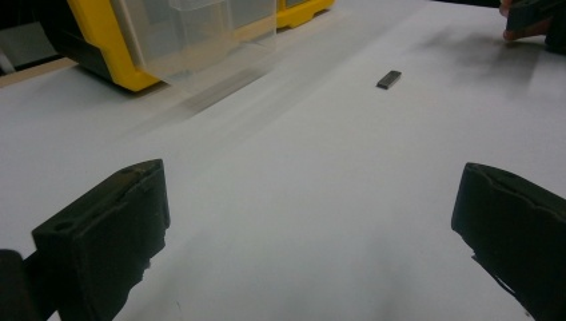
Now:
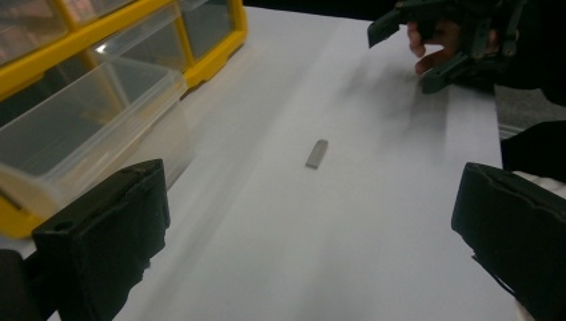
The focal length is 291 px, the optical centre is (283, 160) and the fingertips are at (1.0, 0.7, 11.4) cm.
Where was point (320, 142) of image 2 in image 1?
[393, 72]
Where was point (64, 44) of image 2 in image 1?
out of view
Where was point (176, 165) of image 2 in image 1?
[255, 72]
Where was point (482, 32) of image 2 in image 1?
out of view
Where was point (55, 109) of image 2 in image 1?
out of view
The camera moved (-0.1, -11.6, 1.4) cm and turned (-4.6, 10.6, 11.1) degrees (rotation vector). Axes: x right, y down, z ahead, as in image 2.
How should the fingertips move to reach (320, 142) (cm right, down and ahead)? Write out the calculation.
In image 1: (393, 72)
Lens distortion: small
Corrected for the turn = (393, 72) rotated by (4.6, -10.6, -11.1) degrees = (317, 36)
Shift in y = 36 - 142 = -106 px
Pixels from centre = 36 - 160 = -124 px
Depth = (focal length * move down - pixels from centre * move ahead) / shift = (291 * (-11.6) - (-124) * 1.4) / (-106) = (-3375.6 - (-173.6)) / (-106) = -3202 / (-106) = 30.2 cm
Right of the camera = (x - centre x) * depth / focal length = (320 - 283) * 30.2 / 291 = 3.8 cm
Down from the camera = (y - centre y) * depth / focal length = (142 - 160) * 30.2 / 291 = -1.9 cm
From the fingertips = (right, down, depth) - fingertips = (3.8, -1.9, 30.2) - (1.0, 0.7, 11.4) = (2.8, -2.6, 18.8) cm
If I closed now, would that point be between the fingertips? no
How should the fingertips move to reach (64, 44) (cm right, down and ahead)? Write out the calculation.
In image 1: out of view, so can't triangulate
Depth by eye ≈ 22.3 cm
Right of the camera ≈ -17.0 cm
Down from the camera ≈ -9.0 cm
From the fingertips = (right, down, depth) - fingertips = (-17.0, -9.0, 22.3) - (1.0, 0.7, 11.4) = (-18.0, -9.7, 10.9) cm
If I closed now, would that point be between the fingertips? no
